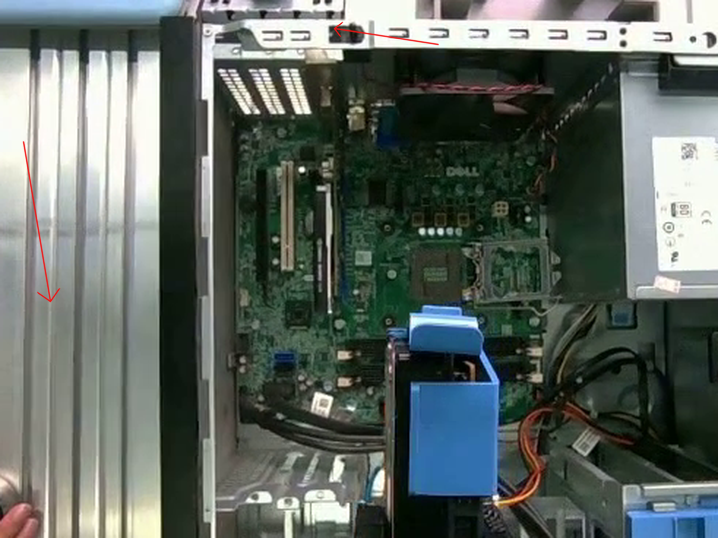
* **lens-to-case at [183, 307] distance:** 30.9 cm
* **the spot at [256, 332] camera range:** 46.1 cm
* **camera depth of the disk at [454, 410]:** 12.0 cm
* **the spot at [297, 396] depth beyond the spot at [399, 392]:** 32.4 cm
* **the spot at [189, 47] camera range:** 32.2 cm
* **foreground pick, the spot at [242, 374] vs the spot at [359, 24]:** the spot at [359, 24]
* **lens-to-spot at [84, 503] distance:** 47.3 cm
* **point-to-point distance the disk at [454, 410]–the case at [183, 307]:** 22.0 cm
